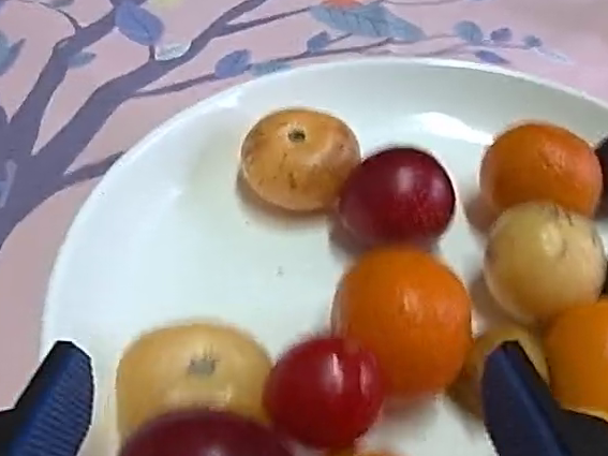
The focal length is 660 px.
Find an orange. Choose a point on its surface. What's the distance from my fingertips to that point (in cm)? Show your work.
Where the fingertips would meet: pixel (283, 359), depth: about 13.1 cm
Orange: pixel (399, 305), depth: about 17.1 cm
Ahead = object depth - fingertip depth = 17.1 - 13.1 = 4.0 cm
Right of the fingertips: about 3.0 cm
Down from the fingertips: about -0.4 cm
Straight-line distance = sqrt(ahead^2 + right^2 + down^2) = sqrt(4.0^2 + 3.0^2 + (-0.4)^2) = 5.0 cm
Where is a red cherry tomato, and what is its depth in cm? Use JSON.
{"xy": [327, 382], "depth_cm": 15.0}
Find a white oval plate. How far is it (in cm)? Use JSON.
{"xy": [166, 241], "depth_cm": 23.0}
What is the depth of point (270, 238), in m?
0.243
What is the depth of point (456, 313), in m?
0.175
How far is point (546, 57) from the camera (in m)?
0.363
